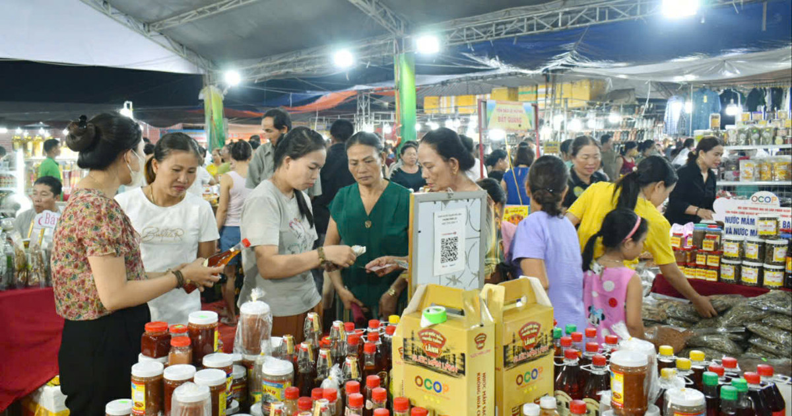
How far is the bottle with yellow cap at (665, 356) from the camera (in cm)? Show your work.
Endpoints: (660, 345), (660, 371)
Physical span ~ 7.6 cm
Span in pixels = 371 - 345 = 26 px
Focal length ~ 550 px
Depth = focal length * physical span / span in pixels = 550 * 7.6 / 26 = 160.8 cm
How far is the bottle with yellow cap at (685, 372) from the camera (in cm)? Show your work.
Endpoints: (681, 357), (688, 387)
Physical span ~ 8.9 cm
Span in pixels = sqrt((688 - 681)**2 + (387 - 357)**2) = 31 px
Depth = focal length * physical span / span in pixels = 550 * 8.9 / 31 = 157.9 cm
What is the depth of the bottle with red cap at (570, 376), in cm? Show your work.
Endpoints: (570, 348), (567, 409)
Physical span ~ 17.6 cm
Span in pixels = sqrt((570 - 567)**2 + (409 - 348)**2) = 61 px
Depth = focal length * physical span / span in pixels = 550 * 17.6 / 61 = 158.7 cm
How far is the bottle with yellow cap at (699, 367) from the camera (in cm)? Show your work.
Endpoints: (694, 350), (701, 389)
Physical span ~ 11.9 cm
Span in pixels = sqrt((701 - 694)**2 + (389 - 350)**2) = 40 px
Depth = focal length * physical span / span in pixels = 550 * 11.9 / 40 = 163.6 cm
